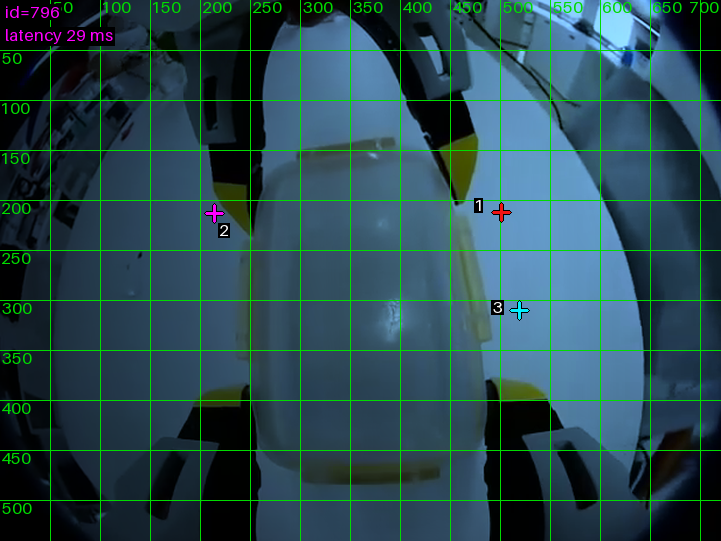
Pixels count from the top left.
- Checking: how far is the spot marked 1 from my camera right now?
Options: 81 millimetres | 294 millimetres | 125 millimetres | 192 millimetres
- 192 millimetres
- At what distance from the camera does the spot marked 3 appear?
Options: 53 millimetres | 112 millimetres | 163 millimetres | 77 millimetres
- 163 millimetres
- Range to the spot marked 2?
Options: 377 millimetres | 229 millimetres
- 229 millimetres
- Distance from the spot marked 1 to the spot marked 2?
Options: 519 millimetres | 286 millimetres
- 286 millimetres
